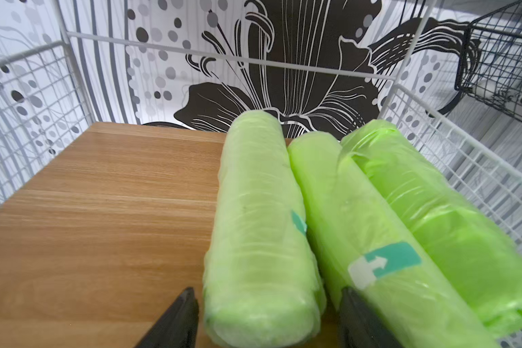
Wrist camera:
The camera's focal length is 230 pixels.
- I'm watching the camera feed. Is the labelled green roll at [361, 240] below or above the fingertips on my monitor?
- Above
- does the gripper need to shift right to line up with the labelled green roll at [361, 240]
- Yep
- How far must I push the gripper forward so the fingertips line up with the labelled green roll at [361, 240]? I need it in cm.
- 1.1 centimeters
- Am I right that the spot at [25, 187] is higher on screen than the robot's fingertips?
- Yep
